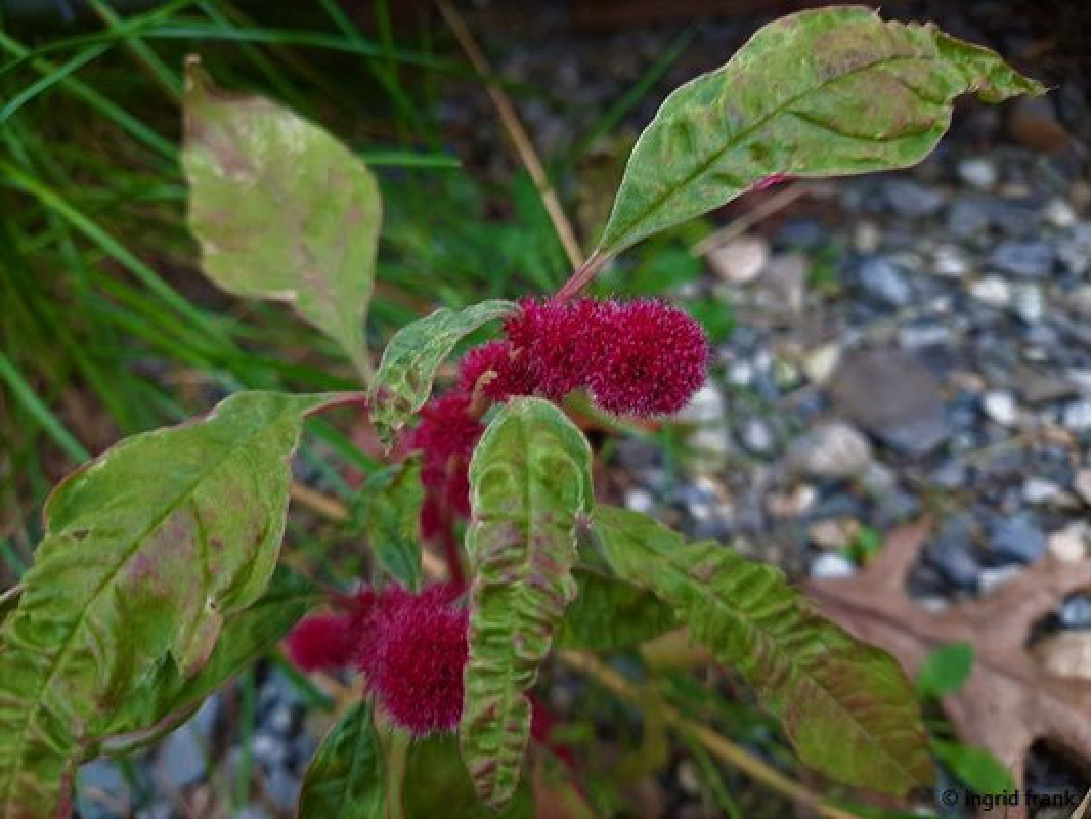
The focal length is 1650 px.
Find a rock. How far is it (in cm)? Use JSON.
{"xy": [891, 400], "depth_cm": 57.6}
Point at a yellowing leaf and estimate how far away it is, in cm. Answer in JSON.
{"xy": [782, 654], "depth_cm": 41.2}
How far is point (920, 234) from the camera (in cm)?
61.0
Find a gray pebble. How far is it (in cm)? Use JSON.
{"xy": [1022, 259], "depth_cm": 58.4}
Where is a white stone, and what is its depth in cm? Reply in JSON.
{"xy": [832, 451], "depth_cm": 57.6}
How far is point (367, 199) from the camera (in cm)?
47.2
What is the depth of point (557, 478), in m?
0.360
